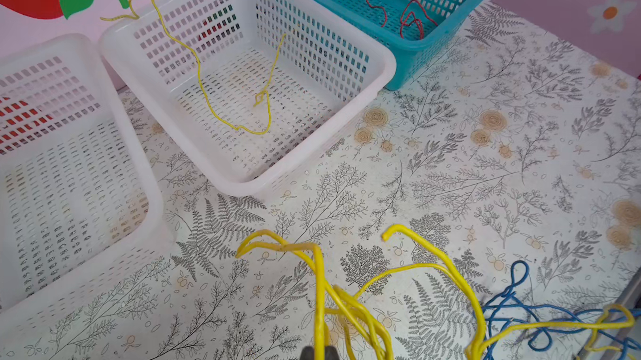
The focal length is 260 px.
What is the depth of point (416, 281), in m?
0.323
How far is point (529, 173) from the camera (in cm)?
37.5
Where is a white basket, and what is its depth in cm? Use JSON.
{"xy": [230, 15], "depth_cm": 46.3}
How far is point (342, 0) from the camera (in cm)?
55.0
